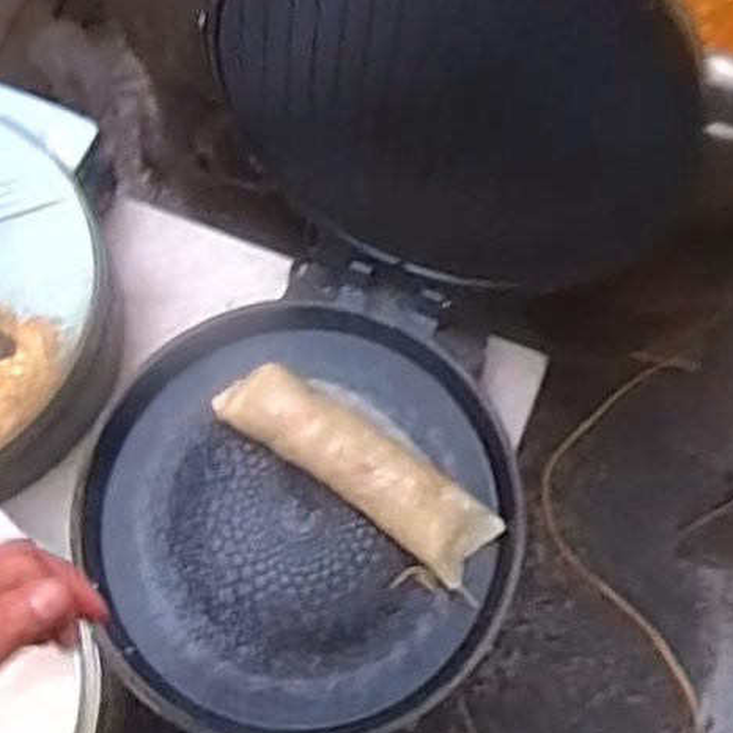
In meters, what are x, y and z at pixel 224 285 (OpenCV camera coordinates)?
(-0.135, -0.077, 0.933)

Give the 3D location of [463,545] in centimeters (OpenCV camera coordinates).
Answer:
(7.5, 13.8, 78.3)

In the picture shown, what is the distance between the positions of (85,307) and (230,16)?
0.874 ft

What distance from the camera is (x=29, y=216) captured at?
0.818 metres

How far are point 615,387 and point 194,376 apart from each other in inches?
25.33

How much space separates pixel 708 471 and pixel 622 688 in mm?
288

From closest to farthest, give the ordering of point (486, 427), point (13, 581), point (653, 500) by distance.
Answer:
point (13, 581) → point (486, 427) → point (653, 500)

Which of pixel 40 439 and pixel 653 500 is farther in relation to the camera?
pixel 653 500

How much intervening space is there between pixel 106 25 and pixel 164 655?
962 millimetres

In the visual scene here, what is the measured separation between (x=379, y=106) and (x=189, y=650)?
43.2 centimetres

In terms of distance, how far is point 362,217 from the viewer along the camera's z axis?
0.774 meters

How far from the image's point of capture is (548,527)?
4.097 feet

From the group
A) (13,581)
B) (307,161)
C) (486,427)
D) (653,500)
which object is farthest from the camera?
(653,500)

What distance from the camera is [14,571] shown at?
1.328 ft

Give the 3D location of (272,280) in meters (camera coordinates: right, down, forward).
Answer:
(-0.088, -0.081, 0.927)

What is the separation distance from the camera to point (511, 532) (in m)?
0.795

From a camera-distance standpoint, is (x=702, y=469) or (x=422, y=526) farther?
(x=702, y=469)

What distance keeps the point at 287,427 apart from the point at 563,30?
0.365 m

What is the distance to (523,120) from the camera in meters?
0.649

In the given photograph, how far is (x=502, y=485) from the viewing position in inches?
32.36

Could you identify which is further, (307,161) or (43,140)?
(43,140)

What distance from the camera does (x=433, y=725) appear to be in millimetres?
1160

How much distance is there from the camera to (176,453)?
0.826m
